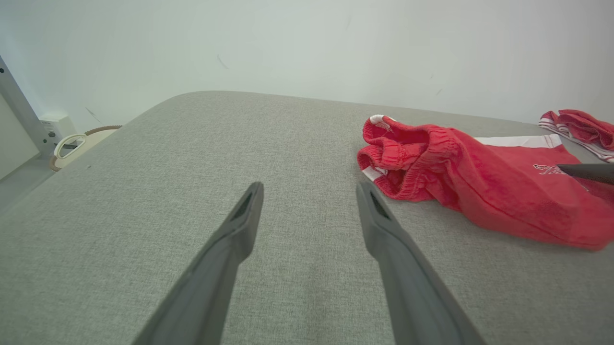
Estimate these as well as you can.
1. From the camera's point of view, is the surface at (266, 242) more than 300 mm away? Yes or no?
no
2. How far off is the spot @ (407, 153) from whoever took this picture? Give it in millimeters. Leave out the unit.
194
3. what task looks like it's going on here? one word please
folding
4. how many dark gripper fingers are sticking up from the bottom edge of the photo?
there are two gripper fingers at the bottom edge.
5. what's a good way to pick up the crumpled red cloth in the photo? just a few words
pinch an edge and lift gently
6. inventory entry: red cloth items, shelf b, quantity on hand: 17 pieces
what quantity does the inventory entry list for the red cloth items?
the entry lists 17 pieces on hand.
